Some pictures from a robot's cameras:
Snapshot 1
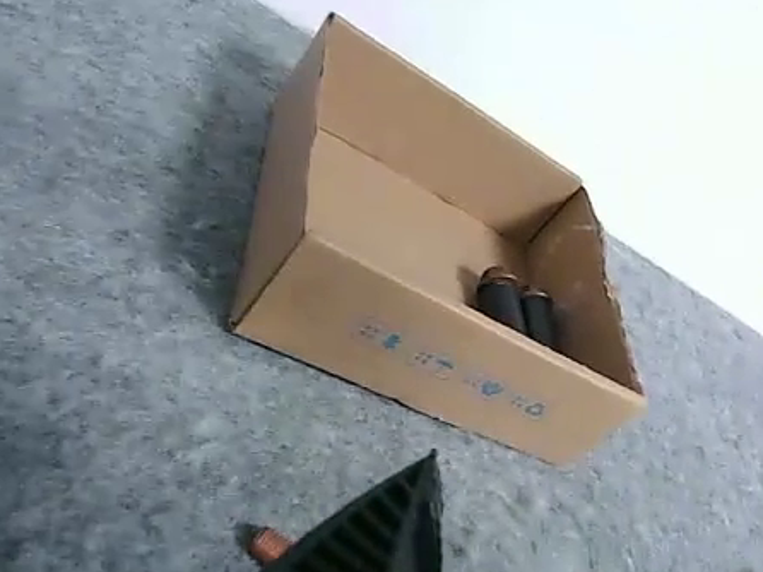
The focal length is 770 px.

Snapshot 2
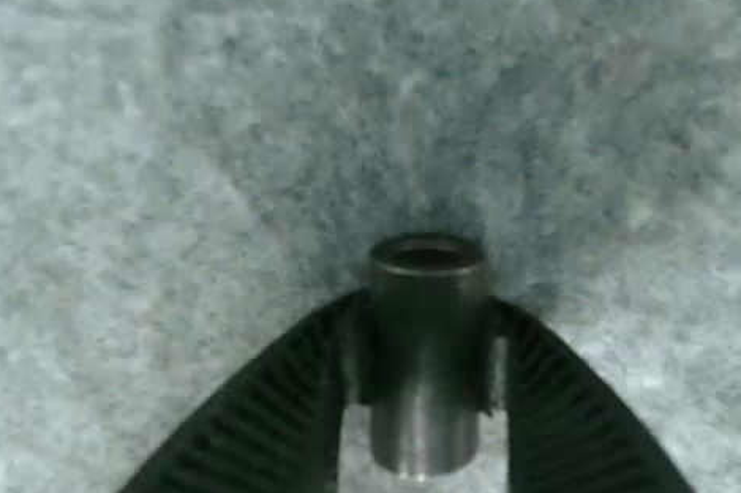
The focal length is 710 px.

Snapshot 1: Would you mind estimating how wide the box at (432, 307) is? To fit around the box at (432, 307), the fingers should spread 162 mm.
